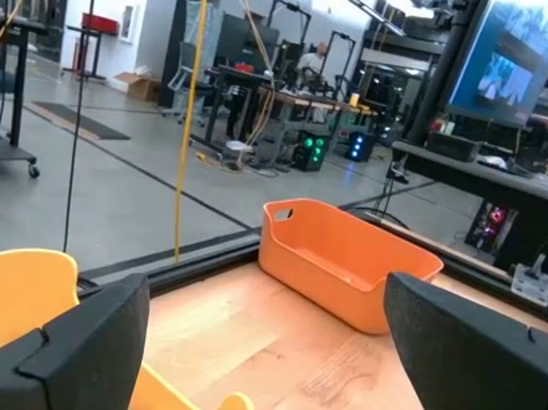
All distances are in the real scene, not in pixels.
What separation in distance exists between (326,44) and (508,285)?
392.1 cm

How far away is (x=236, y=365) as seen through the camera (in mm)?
356

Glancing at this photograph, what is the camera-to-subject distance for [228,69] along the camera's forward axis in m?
3.599

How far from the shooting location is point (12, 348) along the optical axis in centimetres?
6.2

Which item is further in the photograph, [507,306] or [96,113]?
[96,113]

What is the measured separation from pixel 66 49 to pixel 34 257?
15.815 ft

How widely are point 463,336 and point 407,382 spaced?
0.369 metres

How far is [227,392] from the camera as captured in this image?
0.322 metres

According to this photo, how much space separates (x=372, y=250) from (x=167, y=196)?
218.9cm

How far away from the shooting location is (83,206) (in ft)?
7.037

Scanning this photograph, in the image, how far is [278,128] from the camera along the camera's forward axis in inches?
152.89

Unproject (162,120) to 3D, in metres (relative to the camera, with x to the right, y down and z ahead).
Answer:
(-1.230, -0.924, 4.619)

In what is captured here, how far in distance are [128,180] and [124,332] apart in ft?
9.040

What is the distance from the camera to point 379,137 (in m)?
4.424

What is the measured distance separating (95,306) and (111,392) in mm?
16

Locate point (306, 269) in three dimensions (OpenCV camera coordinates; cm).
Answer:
(3.4, 7.3, 49.1)

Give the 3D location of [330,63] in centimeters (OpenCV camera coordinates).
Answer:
(51.7, -135.2, 421.6)

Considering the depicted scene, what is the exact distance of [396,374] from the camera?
415mm

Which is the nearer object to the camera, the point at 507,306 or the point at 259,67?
the point at 507,306

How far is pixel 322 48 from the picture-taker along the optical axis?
4.114m

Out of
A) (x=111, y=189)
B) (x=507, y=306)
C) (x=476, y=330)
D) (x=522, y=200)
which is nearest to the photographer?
(x=476, y=330)

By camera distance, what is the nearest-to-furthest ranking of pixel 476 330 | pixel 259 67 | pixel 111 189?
pixel 476 330 → pixel 111 189 → pixel 259 67
